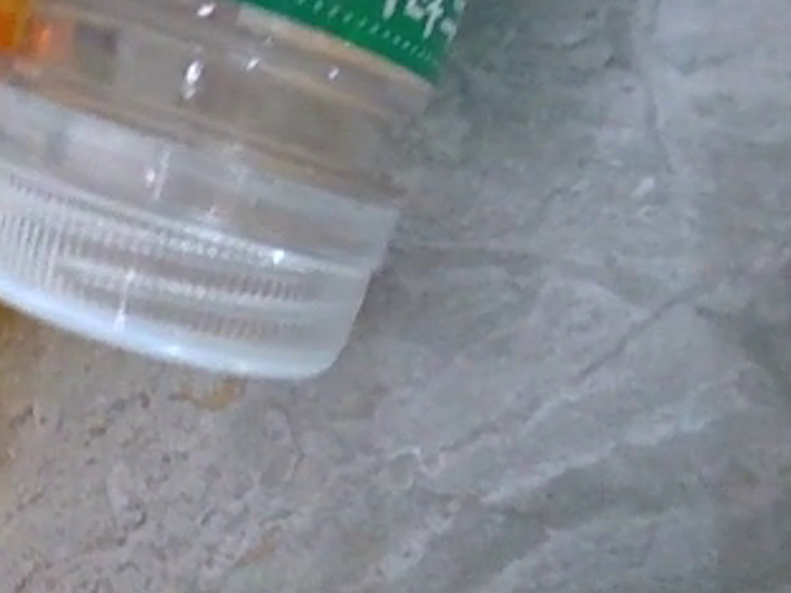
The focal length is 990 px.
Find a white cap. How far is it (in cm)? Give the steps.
Position in the image: (163, 247)
Endpoints: (123, 348), (185, 144)
Apparent span = sqrt((185 - 123)**2 + (348 - 144)**2) = 213 px
True span ~ 1.7 cm
Depth = focal length * true span / apparent span = 990 * 1.7 / 213 = 7.9 cm
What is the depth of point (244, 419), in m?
0.128
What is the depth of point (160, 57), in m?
0.075
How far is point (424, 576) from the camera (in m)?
0.117
